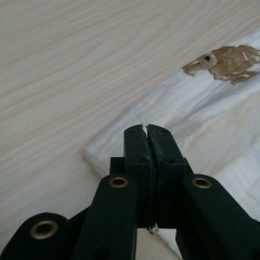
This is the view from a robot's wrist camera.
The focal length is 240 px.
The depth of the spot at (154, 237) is 15.4 cm.
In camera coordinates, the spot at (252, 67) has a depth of 23.0 cm.
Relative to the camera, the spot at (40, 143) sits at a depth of 18.4 cm.
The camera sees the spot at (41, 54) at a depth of 23.2 cm.
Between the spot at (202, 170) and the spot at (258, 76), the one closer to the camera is the spot at (202, 170).
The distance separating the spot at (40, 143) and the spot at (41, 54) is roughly 10.0 cm.
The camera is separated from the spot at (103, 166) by 17.7 cm.
